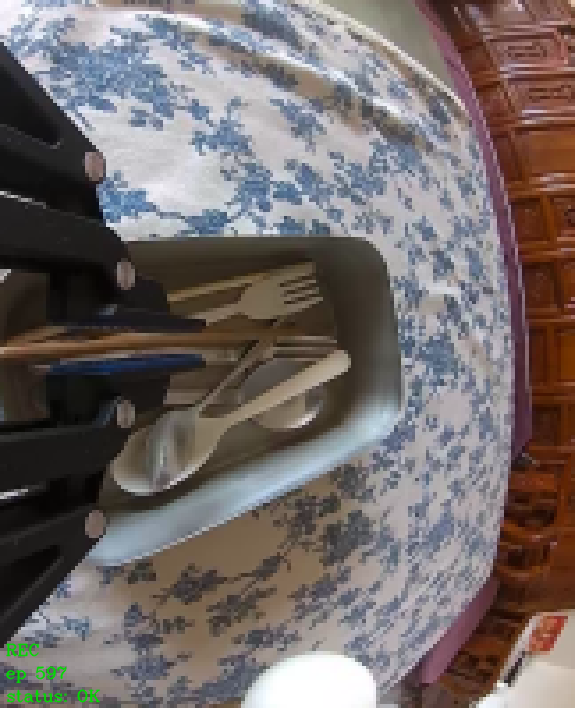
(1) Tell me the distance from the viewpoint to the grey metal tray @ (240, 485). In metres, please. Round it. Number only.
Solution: 0.17
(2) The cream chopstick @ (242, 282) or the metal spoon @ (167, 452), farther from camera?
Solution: cream chopstick
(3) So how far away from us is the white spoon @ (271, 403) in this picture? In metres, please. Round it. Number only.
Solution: 0.20
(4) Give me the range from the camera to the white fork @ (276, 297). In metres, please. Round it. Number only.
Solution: 0.21
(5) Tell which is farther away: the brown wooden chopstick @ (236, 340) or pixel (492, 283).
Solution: pixel (492, 283)
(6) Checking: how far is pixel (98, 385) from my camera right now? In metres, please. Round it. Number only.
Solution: 0.07
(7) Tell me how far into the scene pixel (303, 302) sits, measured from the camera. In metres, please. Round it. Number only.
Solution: 0.21
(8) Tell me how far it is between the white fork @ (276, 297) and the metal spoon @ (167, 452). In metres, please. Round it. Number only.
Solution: 0.11
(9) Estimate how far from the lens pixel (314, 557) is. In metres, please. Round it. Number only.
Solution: 0.25
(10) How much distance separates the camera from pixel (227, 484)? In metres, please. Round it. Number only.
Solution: 0.18
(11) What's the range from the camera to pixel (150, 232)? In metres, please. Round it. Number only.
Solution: 0.17
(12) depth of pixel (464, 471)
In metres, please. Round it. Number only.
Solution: 0.42
